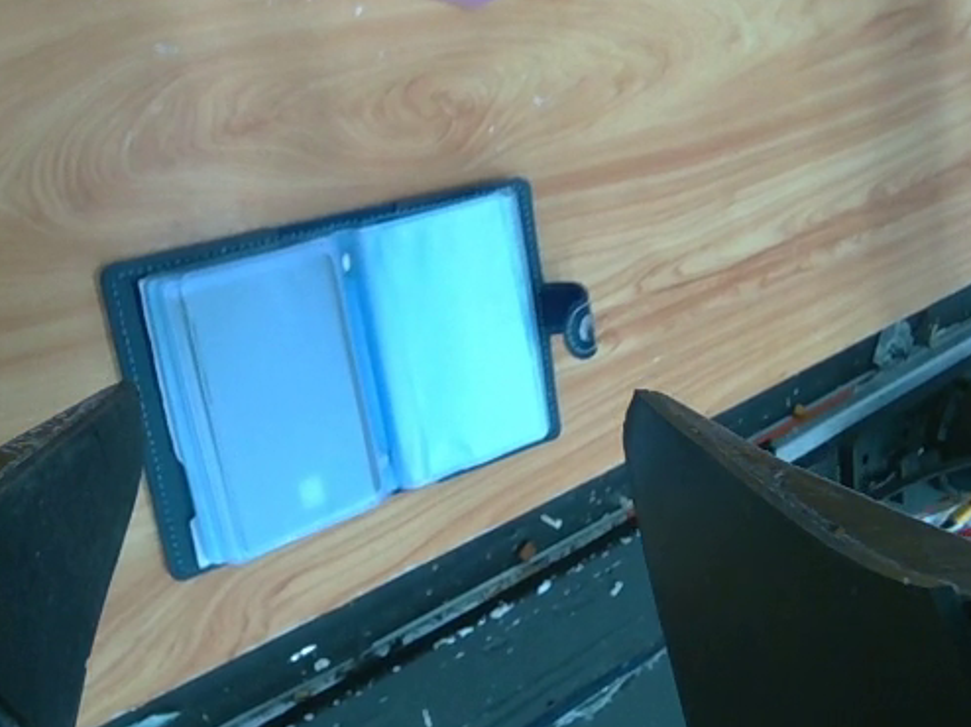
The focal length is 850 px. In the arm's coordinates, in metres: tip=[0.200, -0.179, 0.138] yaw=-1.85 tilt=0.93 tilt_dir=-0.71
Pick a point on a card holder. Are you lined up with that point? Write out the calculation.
Card holder: pixel (331, 340)
Spot straight below the gripper: (184, 337)
Offset right in the image ≈ 0.049 m
Offset up in the image ≈ -0.004 m
Image right, in the arm's axes = (cos(yaw), sin(yaw)) = (cos(-1.85), sin(-1.85)) = (-0.276, -0.961)
Image up, in the arm's axes = (-sin(yaw), cos(yaw)) = (0.961, -0.276)
Move = offset right × image right + offset up × image up = 0.049 × (-0.276, -0.961) + (-0.004) × (0.961, -0.276) = (-0.017, -0.046) m
New position = tip + move = (0.200, -0.179) + (-0.017, -0.046) = (0.183, -0.225) m
Distance to move = √((-0.017)² + (-0.046)²) = 0.049 m
Lined up (within 0.02 m)? 0.049 ≥ 0.02, so no
